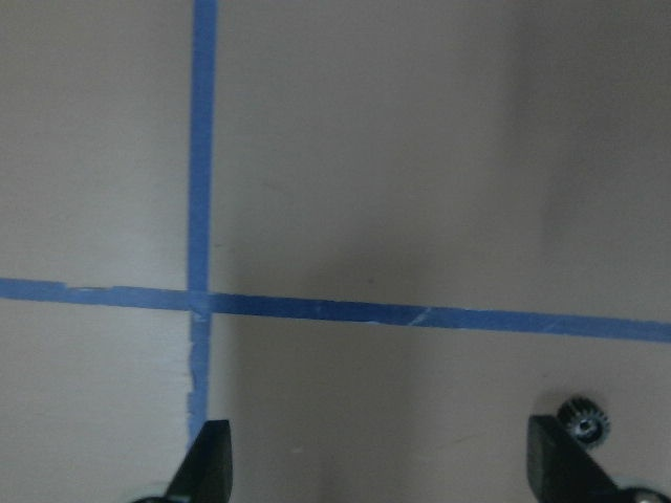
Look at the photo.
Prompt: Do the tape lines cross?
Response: Yes, they cross.

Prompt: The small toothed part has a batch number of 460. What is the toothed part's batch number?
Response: The toothed part's batch number is 460.

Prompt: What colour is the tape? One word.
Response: Blue

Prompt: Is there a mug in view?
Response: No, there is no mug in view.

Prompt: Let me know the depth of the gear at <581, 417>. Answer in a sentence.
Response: It's 21.7 cm away.

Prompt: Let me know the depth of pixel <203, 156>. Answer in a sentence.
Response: Its depth is about 20.6 cm.

